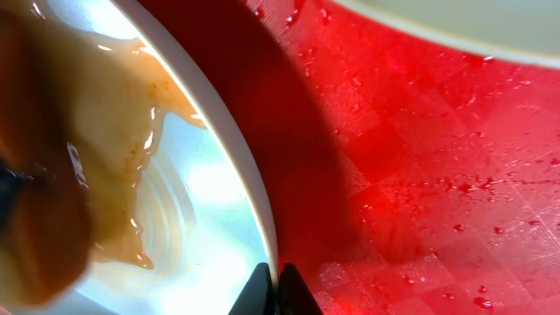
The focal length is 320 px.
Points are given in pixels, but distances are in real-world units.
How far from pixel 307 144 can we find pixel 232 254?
0.155ft

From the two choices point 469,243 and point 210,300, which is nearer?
point 469,243

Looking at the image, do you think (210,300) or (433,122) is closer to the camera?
(433,122)

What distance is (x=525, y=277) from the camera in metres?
0.081

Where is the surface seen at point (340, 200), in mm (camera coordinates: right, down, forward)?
(17, 12, 89)

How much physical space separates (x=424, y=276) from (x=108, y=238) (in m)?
0.114

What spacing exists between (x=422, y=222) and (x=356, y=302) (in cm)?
3.9

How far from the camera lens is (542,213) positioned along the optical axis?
73 mm

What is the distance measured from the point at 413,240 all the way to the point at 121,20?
96 mm

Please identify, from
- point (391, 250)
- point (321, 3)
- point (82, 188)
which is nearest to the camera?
point (321, 3)

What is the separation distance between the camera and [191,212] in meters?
0.104

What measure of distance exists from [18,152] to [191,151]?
0.055 m

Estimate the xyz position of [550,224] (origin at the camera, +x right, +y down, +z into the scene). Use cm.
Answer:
(6.2, 1.5, 7.3)

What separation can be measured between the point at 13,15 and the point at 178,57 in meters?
0.055

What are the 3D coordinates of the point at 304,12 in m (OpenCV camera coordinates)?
(0.005, -0.032, 0.070)

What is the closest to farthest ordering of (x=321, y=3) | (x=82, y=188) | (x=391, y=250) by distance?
1. (x=321, y=3)
2. (x=391, y=250)
3. (x=82, y=188)

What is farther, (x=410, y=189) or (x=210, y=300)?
(x=210, y=300)

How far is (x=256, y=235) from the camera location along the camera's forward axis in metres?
0.098

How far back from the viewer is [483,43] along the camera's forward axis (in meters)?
0.061

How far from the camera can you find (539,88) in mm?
62

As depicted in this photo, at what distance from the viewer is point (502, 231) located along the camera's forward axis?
3.06 inches

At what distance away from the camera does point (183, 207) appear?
104 mm

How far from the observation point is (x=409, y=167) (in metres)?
0.078
